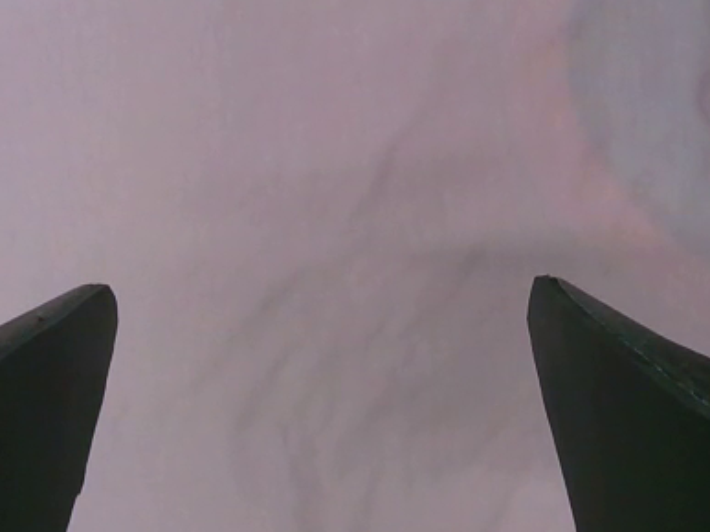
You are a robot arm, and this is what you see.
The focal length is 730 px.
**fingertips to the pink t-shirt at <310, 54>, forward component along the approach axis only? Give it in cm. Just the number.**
13.8

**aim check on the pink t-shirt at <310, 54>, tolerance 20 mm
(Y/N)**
N.

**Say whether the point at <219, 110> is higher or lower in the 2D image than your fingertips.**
Higher.

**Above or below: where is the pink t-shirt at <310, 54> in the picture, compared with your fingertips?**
Above.

